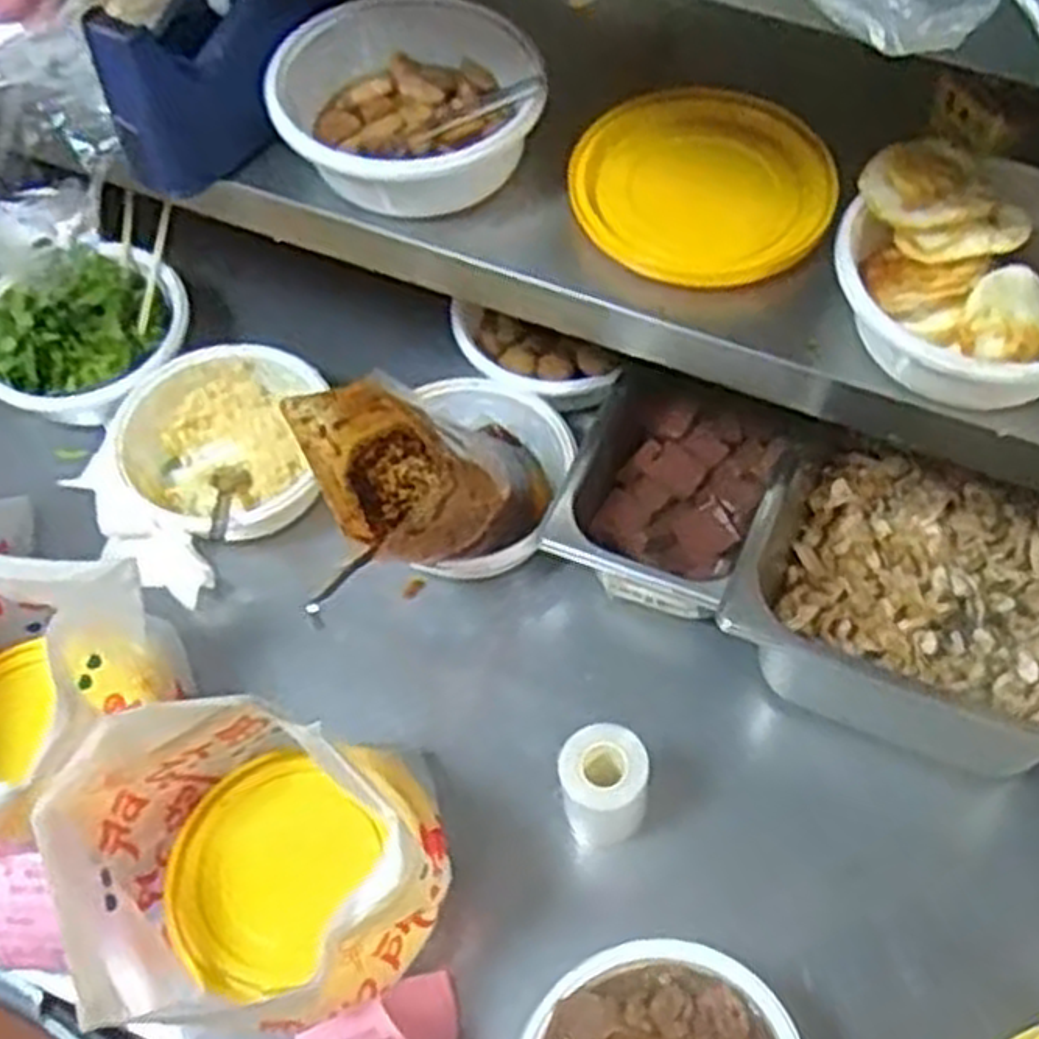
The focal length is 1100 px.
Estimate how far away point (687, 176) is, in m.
0.698
